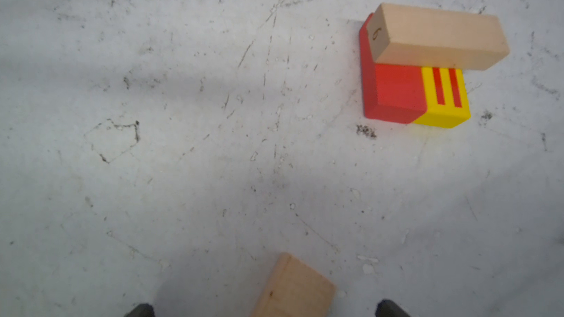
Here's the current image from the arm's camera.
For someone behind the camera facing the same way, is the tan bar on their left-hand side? No
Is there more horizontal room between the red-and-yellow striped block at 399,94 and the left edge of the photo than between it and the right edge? Yes
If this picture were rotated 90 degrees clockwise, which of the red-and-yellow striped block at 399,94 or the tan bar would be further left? The red-and-yellow striped block
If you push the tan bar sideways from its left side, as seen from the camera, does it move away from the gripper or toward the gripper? Away from the gripper
